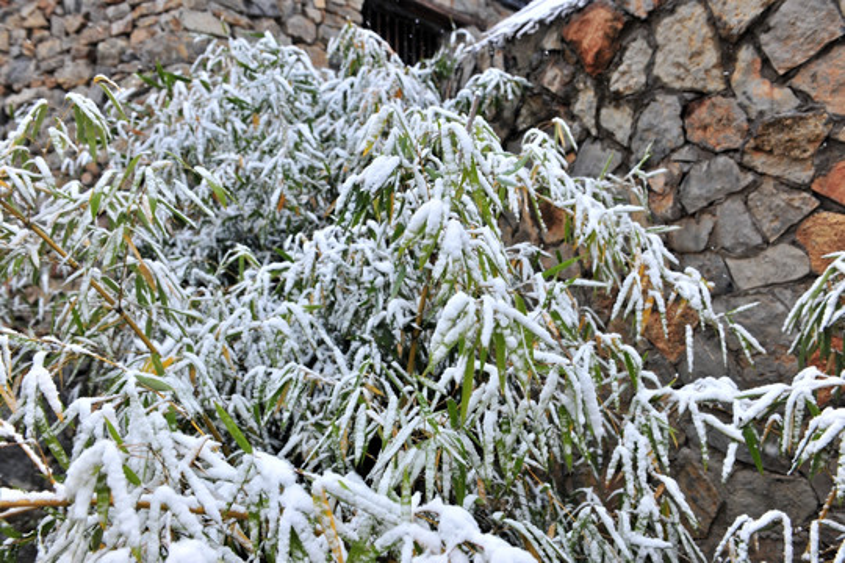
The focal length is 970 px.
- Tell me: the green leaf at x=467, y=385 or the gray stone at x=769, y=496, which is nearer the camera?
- the green leaf
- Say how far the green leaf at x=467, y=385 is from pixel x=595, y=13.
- 1.70 m
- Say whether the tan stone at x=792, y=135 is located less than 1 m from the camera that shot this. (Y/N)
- N
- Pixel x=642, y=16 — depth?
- 2.87 m
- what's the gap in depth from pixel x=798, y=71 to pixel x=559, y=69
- 0.56 m
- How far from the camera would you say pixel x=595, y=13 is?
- 2.99 m
